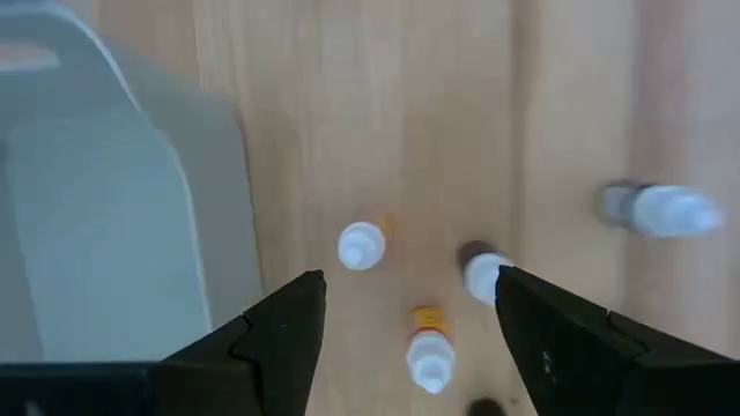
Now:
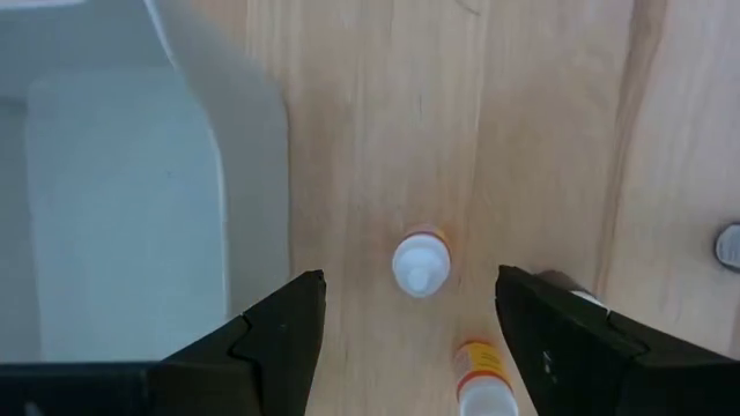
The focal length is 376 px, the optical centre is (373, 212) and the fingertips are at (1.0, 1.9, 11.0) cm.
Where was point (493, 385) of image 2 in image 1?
[434, 337]
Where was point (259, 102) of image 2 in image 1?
[215, 125]
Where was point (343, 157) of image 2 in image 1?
[294, 165]
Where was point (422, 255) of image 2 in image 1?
[363, 237]
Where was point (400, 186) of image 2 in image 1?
[344, 184]
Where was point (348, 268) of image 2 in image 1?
[311, 257]
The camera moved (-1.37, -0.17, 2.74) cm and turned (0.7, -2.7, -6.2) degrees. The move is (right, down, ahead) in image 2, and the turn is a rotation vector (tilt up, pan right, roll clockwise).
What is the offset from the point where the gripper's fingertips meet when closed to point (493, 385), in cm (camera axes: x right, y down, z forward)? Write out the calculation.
In image 1: (434, 337)
Lens distortion: small
With the camera's turn undone = (434, 337) rotated by (-0.7, 2.7, 6.2) degrees = (438, 350)
Disparity in x = 438 − 493 = -55 px
Pixels from centre = 438 − 373 = 65 px
Depth = (focal length × move right − pixels from centre × move ahead) / disparity = (376 × (-1.37) − 65 × 2.74) / (-55) = (-515.12 − 178.1) / (-55) = -693.22 / (-55) = 12.6 cm
Right of the camera = (x − centre x) × depth / focal length = (493 − 373) × 12.6 / 376 = 4.0 cm
Down from the camera = (y − centre y) × depth / focal length = (385 − 212) × 12.6 / 376 = 5.8 cm
From the fingertips = (right, down, depth) − fingertips = (4.0, 5.8, 12.6) − (1.0, 1.9, 11.0) = (3.0, 3.9, 1.6) cm
If I closed now, would that point be between the fingertips? no
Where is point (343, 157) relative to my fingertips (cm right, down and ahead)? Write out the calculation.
In image 1: (294, 165)
Lens distortion: small
With the camera's turn undone = (294, 165) rotated by (-0.7, 2.7, 6.2) degrees = (318, 163)
Disparity in x = 318 − 343 = -25 px
Pixels from centre = 318 − 373 = -55 px
Depth = (focal length × move right − pixels from centre × move ahead) / disparity = (376 × (-1.37) − (-55) × 2.74) / (-25) = (-515.12 − (-150.7)) / (-25) = -364.42 / (-25) = 14.6 cm
Right of the camera = (x − centre x) × depth / focal length = (343 − 373) × 14.6 / 376 = -1.2 cm
Down from the camera = (y − centre y) × depth / focal length = (157 − 212) × 14.6 / 376 = -2.1 cm
From the fingertips = (right, down, depth) − fingertips = (-1.2, -2.1, 14.6) − (1.0, 1.9, 11.0) = (-2.2, -4.0, 3.6) cm
If I closed now, would that point be between the fingertips? no
